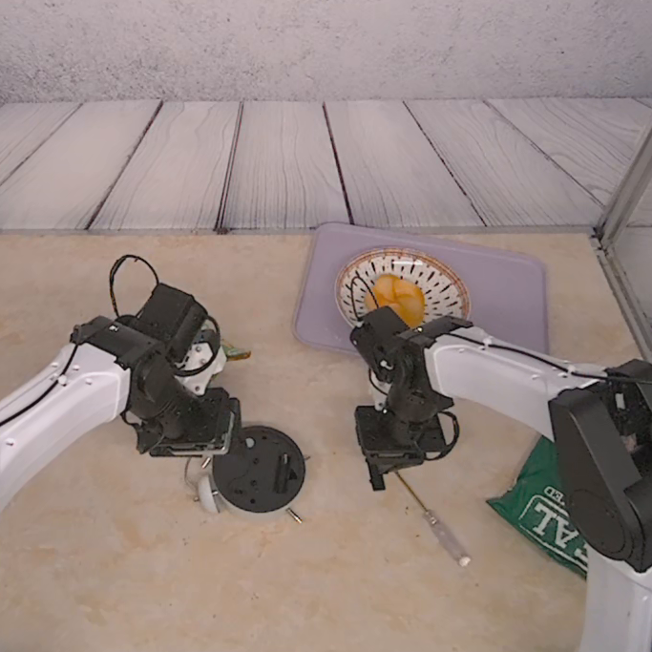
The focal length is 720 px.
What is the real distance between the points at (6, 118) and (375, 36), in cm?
56.2
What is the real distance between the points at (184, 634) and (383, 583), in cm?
24.1
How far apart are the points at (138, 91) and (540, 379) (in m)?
0.715
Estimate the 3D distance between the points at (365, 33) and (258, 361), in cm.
48.8
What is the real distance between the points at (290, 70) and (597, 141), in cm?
50.6
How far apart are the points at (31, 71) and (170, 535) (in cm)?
67.3
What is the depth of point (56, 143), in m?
1.130
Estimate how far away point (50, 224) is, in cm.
126.3
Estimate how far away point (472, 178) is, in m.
1.192
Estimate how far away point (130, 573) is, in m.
0.873
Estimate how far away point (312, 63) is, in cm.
103.1
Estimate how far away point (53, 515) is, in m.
0.919
